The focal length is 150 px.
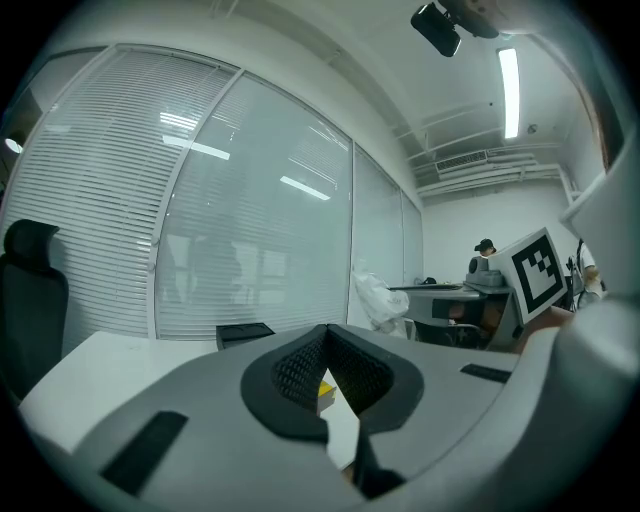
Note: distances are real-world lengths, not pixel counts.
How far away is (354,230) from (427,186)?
8.061ft

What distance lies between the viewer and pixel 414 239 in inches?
86.31

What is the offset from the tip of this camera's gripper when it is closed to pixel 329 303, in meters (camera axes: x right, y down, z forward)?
(0.043, 0.263, 0.826)

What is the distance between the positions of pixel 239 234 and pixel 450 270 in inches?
123.76

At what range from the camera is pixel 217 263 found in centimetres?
55.1

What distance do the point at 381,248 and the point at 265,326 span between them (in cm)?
121.9

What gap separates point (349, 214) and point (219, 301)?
3.228 feet

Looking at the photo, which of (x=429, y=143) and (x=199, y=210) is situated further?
(x=429, y=143)

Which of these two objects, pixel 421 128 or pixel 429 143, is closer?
pixel 421 128

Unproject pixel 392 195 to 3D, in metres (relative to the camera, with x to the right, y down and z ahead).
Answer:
(0.885, -0.733, 1.715)

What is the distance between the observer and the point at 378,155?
1.548 metres

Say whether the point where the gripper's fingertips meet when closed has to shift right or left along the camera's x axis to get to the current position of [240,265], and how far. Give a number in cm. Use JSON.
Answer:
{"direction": "left", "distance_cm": 36.2}

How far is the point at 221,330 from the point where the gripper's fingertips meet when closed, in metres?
0.547

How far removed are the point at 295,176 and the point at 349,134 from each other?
862 millimetres

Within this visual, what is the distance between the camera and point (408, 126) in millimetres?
1833

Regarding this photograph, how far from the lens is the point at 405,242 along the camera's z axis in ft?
6.196

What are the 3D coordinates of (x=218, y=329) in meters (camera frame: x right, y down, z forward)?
(-0.373, 0.274, 0.452)

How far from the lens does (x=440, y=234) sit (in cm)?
243.3

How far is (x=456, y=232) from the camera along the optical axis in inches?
88.06

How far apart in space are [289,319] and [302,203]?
0.647 meters

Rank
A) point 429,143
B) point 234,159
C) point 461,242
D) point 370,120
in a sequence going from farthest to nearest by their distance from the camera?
point 461,242, point 429,143, point 370,120, point 234,159

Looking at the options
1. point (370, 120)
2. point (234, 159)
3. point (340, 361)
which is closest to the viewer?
point (340, 361)

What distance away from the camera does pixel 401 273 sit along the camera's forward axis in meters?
1.746

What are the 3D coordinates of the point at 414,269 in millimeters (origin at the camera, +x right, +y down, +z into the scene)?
(1438, 239, 2118)

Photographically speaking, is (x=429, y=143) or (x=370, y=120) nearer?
(x=370, y=120)

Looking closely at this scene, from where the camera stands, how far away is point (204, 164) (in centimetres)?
50.3

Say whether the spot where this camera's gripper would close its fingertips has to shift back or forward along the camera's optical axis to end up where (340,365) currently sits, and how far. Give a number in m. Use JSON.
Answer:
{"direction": "back", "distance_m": 0.025}
